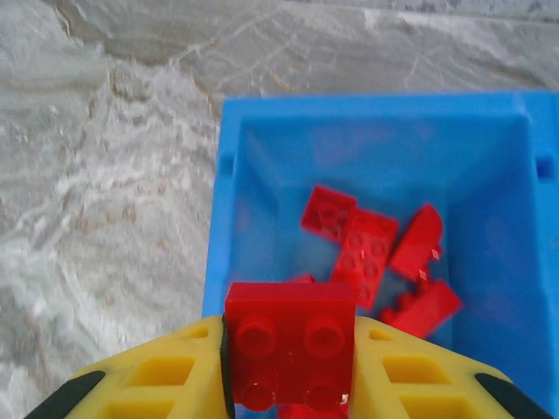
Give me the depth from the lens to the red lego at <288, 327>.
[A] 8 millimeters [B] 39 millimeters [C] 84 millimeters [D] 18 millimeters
C
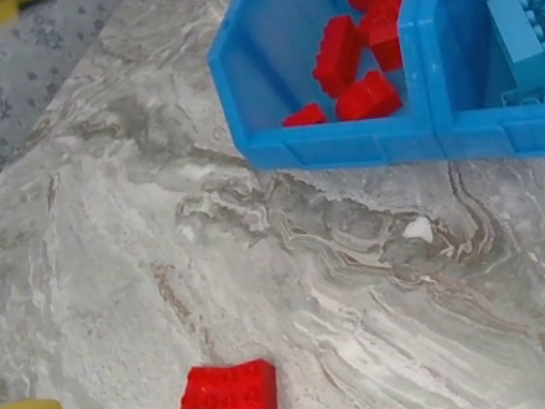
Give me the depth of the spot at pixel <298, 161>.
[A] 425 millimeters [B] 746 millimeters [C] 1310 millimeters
A
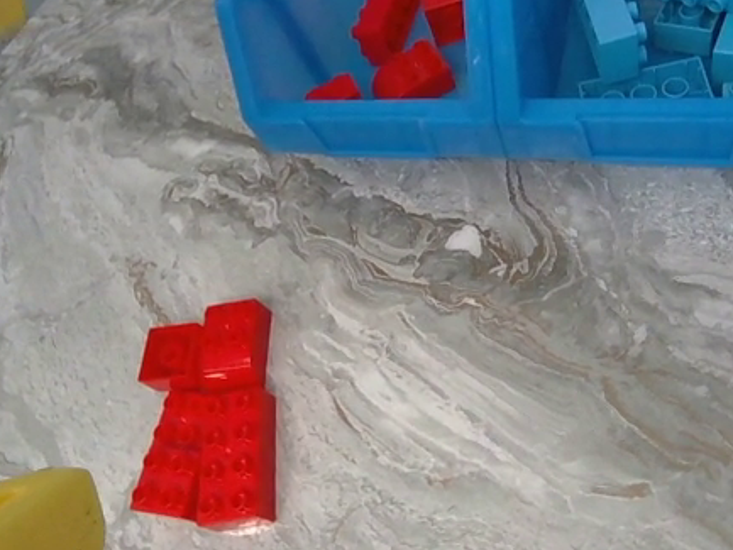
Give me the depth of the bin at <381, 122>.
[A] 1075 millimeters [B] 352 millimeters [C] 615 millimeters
B
